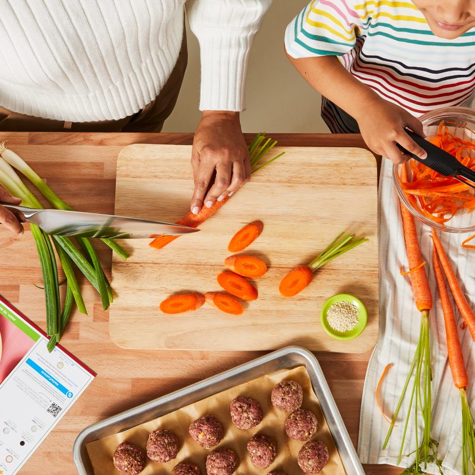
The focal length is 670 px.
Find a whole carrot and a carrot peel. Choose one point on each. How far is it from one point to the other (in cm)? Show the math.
Whole carrot: pixel (420, 351), depth ≈ 107.0 cm
Carrot peel: pixel (377, 393), depth ≈ 108.1 cm
Gap in the image plane ≈ 9.6 cm
Depth gap = 108.1 - 107.0 = 1.1 cm
Total distance = sqrt(gap in the image plane^2 + depth gap^2) = sqrt(9.6^2 + 1.1^2) = 9.7 cm
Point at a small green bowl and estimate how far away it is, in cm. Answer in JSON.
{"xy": [360, 317], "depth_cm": 107.4}
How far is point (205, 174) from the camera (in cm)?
106.9
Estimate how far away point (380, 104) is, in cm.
101.2
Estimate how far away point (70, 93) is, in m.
1.009
